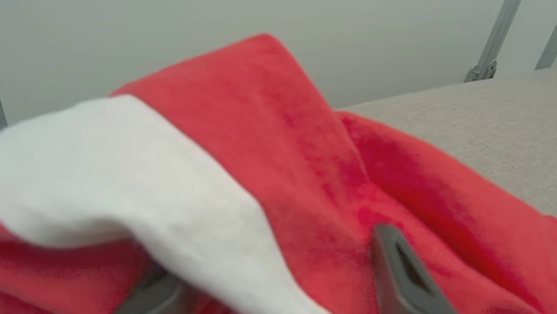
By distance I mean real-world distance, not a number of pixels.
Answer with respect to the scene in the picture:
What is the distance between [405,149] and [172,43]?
548 millimetres

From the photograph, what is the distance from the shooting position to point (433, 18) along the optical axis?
913 millimetres

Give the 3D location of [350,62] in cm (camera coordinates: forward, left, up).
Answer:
(84.1, -13.9, 18.2)

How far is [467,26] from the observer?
99.5 cm

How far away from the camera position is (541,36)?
3.142 ft

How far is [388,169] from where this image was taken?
12.6 cm

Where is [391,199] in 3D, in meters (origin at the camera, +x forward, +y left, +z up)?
(0.123, -0.033, -0.012)

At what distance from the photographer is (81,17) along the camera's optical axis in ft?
1.751

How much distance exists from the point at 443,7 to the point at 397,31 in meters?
0.134

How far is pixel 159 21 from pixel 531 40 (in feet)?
2.764

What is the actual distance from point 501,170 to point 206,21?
45.8cm

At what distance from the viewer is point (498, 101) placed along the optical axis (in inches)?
18.91

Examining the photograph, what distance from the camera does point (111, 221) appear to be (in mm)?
76

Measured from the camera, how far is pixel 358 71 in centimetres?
87.3

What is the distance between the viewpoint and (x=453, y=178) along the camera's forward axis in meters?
0.122

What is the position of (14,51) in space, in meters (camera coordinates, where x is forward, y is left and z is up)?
(0.509, 0.309, 0.123)
